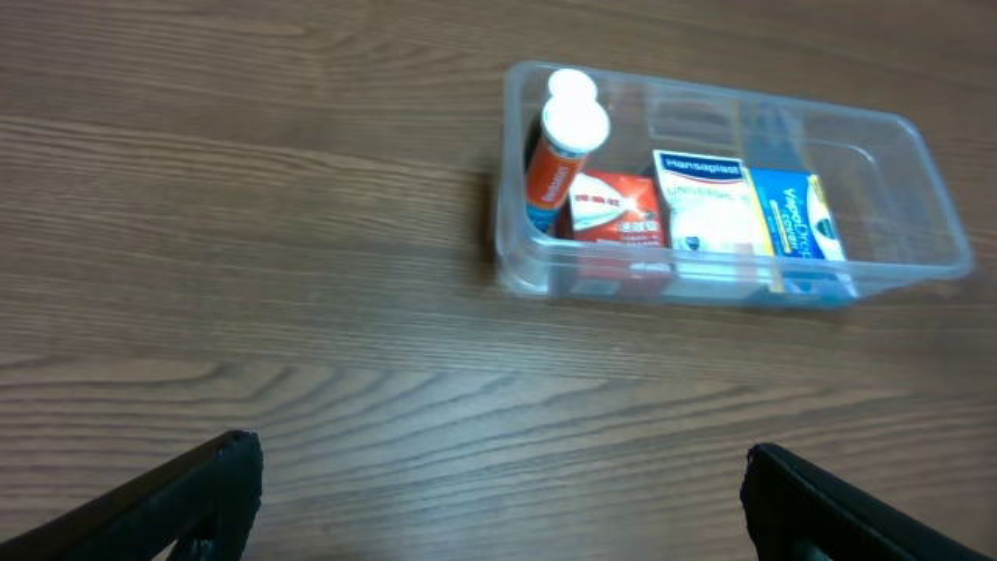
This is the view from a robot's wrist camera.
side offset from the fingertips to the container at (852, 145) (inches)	right 11
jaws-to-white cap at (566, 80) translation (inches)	right 2, up 2, forward 10
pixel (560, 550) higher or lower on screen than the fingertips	lower
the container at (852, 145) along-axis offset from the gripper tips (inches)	13
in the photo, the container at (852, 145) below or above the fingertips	above
